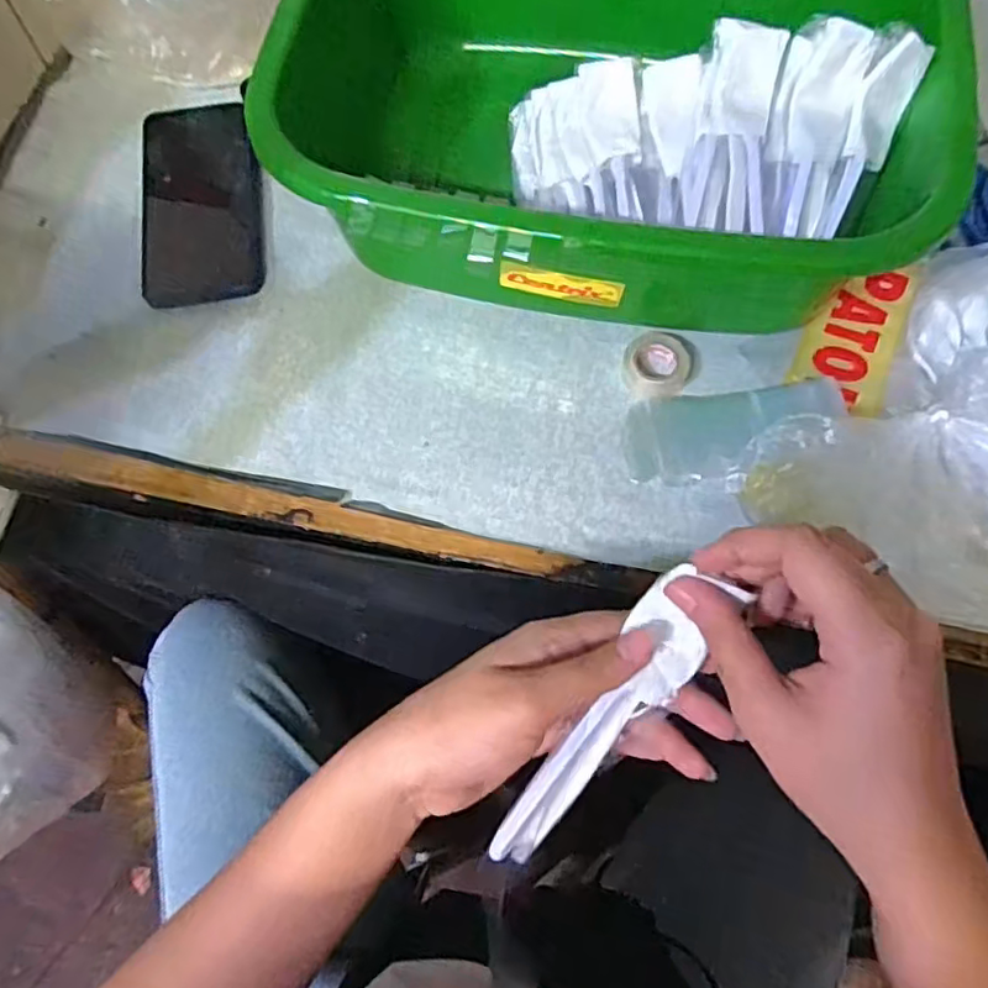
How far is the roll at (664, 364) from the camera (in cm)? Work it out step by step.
Edge pixels: (624, 364), (696, 364)
Actual size parallel to the image plane ≈ 4.6 cm
Size in the image = 696 - 624 = 72 px
Focal length ≈ 730 px
Depth = focal length × actual size / size in the image = 730 × 4.6 / 72 = 46.6 cm
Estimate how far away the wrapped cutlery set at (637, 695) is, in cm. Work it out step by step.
Edge pixels: (716, 578), (492, 861)
Actual size parallel to the image plane ≈ 15.8 cm
Size in the image = √((716 - 492)² + (861 - 578)²) = 361 px
Depth = focal length × actual size / size in the image = 730 × 15.8 / 361 = 32.0 cm
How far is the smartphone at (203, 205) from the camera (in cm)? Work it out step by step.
Edge pixels: (204, 106), (204, 304)
Actual size parallel to the image plane ≈ 14.4 cm
Size in the image = 304 - 106 = 198 px
Depth = focal length × actual size / size in the image = 730 × 14.4 / 198 = 53.1 cm
